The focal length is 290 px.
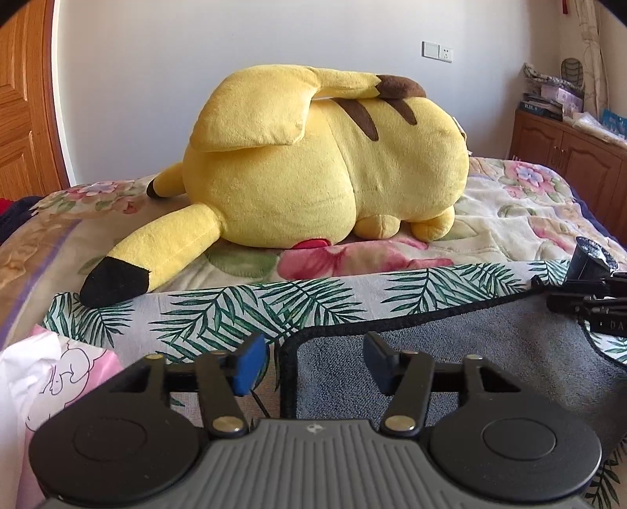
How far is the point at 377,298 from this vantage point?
253 mm

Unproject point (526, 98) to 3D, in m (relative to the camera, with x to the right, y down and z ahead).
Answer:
(1.210, -1.002, 1.132)

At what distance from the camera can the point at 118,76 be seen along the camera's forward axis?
0.89 metres

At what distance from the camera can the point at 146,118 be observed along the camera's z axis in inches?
41.50

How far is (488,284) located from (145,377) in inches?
12.09

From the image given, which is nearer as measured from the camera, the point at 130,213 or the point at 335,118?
the point at 335,118

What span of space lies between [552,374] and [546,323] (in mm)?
64

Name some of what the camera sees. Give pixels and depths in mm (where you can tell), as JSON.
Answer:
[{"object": "pink-white cloth", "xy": [47, 376]}, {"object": "big yellow plush toy", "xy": [313, 165], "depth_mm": 300}, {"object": "wooden cabinet", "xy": [568, 148]}, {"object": "grey towel", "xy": [450, 352], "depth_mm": 193}, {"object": "palm-leaf cloth", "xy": [234, 313], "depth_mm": 234}]

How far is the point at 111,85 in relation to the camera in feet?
2.96

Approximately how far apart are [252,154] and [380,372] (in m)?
0.25

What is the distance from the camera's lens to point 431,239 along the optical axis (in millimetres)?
397

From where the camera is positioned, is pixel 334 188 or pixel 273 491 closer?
pixel 273 491

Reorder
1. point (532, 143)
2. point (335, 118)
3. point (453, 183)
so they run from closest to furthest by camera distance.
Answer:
point (335, 118) < point (453, 183) < point (532, 143)

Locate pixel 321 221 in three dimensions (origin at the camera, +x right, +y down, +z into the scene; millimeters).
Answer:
(6, -56, 325)

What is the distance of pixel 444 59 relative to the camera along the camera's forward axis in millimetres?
1054

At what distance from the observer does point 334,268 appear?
1.059 feet

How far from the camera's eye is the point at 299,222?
31.6cm

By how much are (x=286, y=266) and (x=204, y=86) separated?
1177 millimetres
